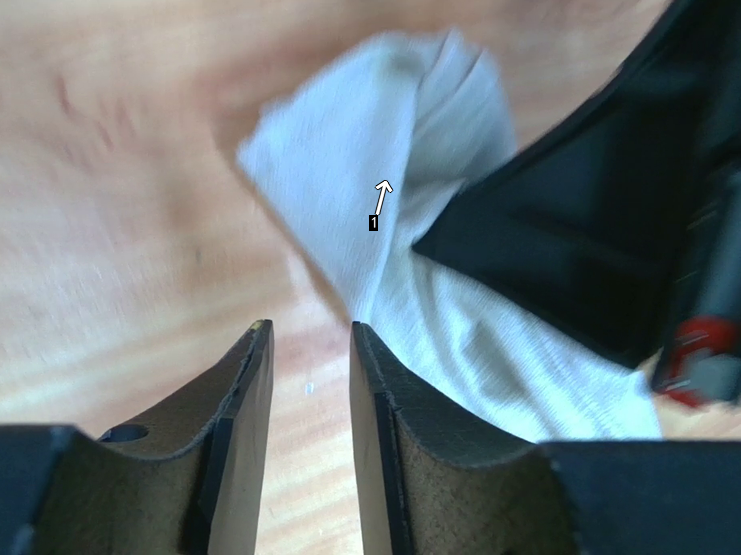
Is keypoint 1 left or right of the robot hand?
Right.

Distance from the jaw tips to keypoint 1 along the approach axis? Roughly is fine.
45 mm.

